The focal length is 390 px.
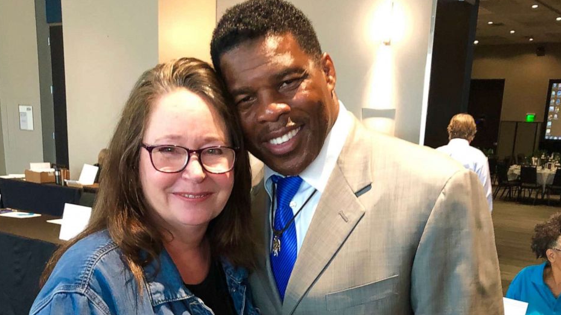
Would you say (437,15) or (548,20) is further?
(548,20)

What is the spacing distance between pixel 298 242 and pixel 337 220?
15 centimetres

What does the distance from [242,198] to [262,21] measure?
0.53 metres

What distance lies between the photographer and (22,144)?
267 inches

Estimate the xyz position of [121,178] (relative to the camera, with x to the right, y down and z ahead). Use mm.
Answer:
(-402, 53, 1000)

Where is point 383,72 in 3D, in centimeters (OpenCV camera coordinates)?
(116, -96, 442)

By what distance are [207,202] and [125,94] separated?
4.74 m

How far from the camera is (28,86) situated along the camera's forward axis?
6601mm

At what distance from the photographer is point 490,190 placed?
450 cm

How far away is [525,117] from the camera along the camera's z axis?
12.8 meters

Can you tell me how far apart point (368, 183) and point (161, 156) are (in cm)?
53

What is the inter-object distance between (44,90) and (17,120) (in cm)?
78

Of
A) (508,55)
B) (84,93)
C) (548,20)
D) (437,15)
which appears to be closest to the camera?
(437,15)

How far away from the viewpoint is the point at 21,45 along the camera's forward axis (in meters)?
6.56

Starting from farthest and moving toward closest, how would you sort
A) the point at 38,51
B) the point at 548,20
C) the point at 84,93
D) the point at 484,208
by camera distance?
the point at 548,20 > the point at 38,51 > the point at 84,93 > the point at 484,208

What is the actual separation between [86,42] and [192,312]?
5331mm

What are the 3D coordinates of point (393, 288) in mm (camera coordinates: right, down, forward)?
(276, 323, 967)

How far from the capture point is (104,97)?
5.41 metres

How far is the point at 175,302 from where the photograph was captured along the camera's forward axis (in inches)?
38.3

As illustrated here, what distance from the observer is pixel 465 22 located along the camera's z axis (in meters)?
4.45

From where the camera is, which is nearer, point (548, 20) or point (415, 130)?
point (415, 130)

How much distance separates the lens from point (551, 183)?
362 inches
